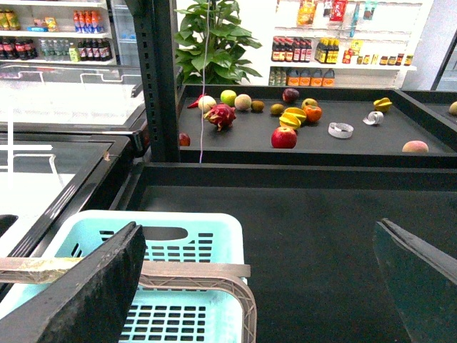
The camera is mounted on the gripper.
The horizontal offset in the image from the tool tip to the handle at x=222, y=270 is 1.4cm left.
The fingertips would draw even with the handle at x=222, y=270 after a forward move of 10.5cm.
